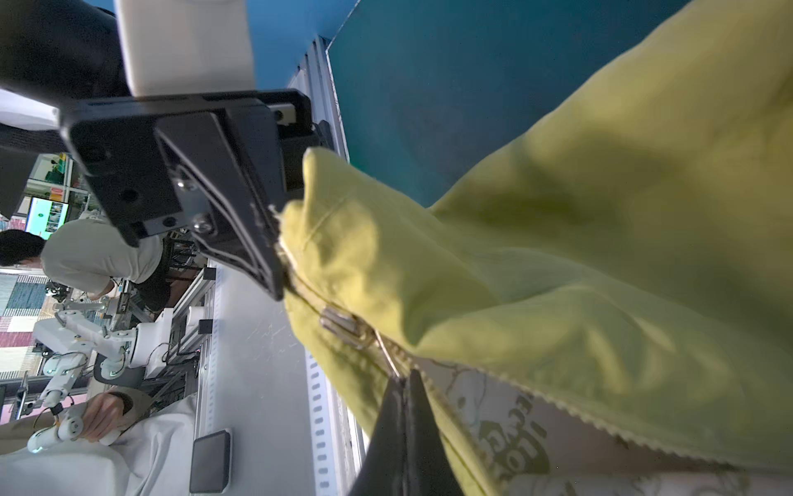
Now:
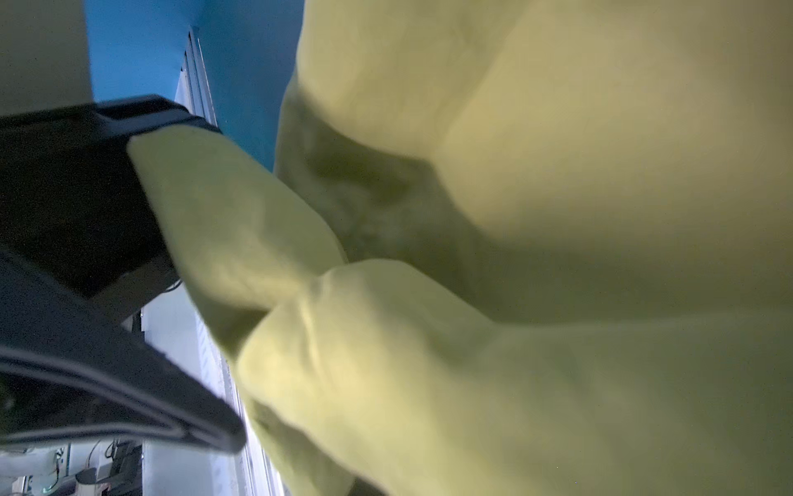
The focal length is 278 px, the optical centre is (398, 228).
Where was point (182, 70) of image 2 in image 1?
[300, 69]
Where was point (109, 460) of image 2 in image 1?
[163, 364]
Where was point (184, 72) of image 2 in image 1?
[302, 72]
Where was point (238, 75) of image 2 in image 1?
[376, 109]
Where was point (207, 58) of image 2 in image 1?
[337, 76]
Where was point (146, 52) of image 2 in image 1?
[278, 51]
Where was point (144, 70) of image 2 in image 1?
[272, 63]
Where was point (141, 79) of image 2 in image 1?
[267, 69]
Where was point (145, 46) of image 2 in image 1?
[279, 46]
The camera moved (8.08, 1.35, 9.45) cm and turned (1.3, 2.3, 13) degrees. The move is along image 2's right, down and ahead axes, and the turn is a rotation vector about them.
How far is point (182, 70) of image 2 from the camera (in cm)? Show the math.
Match in image 1: (300, 69)
Lens distortion: small, but non-square pixels can throw off triangulation
Estimated depth: about 46.5 cm
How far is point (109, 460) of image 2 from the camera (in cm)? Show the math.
Match in image 1: (163, 364)
Lens distortion: small, but non-square pixels can throw off triangulation
Estimated depth: about 62.9 cm
